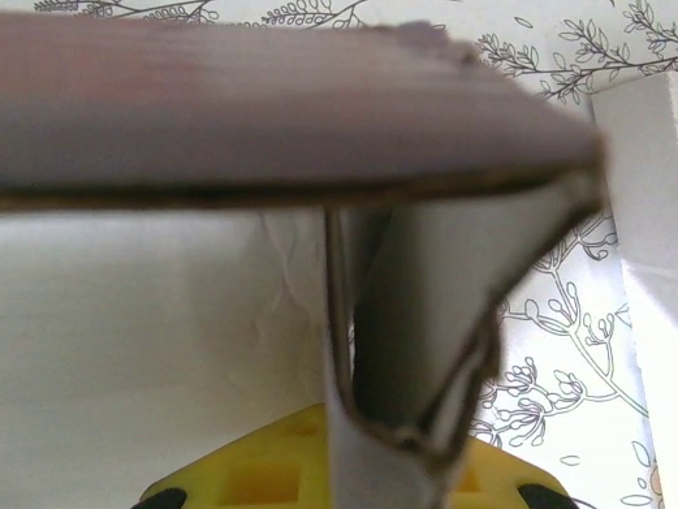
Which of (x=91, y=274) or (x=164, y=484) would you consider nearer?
(x=164, y=484)

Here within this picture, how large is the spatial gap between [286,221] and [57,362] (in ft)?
0.209

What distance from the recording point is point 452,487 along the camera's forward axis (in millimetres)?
73

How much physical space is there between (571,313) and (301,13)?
112 mm

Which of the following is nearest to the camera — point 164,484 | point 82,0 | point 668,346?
point 164,484

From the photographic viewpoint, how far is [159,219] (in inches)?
4.79

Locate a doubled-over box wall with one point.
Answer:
(426, 302)

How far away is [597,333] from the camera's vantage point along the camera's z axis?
14.9 centimetres

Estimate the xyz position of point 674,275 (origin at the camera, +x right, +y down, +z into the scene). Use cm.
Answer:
(8.5, 0.5, 12.7)

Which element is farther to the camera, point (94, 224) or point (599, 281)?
point (599, 281)

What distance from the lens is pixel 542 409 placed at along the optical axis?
5.82 inches

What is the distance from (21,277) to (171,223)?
0.036 metres

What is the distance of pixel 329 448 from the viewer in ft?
0.243

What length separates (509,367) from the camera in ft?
0.475

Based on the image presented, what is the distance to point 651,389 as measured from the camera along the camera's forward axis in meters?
0.150

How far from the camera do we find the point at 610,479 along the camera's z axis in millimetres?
154

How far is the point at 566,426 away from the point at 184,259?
0.119 meters

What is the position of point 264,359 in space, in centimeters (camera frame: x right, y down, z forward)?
(-1.9, 2.6, 12.8)
